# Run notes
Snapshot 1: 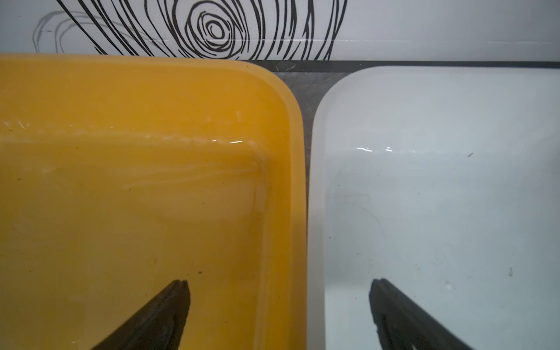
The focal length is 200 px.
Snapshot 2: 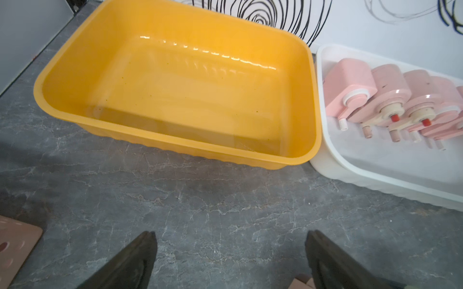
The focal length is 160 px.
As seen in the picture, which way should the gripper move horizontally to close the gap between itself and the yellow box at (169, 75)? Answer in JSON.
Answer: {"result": "left"}
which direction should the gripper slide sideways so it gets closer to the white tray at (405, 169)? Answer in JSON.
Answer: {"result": "right"}
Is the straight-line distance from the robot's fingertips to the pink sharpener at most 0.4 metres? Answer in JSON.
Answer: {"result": true}
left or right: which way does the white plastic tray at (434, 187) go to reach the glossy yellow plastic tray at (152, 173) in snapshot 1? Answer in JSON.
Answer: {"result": "left"}
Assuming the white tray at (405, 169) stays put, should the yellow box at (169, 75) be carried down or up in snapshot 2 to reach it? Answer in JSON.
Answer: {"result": "down"}
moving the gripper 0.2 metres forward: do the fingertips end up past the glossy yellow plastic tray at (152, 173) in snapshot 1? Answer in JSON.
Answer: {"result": true}
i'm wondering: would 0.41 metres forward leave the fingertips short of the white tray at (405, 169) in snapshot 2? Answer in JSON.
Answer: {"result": false}
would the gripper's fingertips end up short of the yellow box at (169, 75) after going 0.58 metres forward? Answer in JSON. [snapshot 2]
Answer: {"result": false}
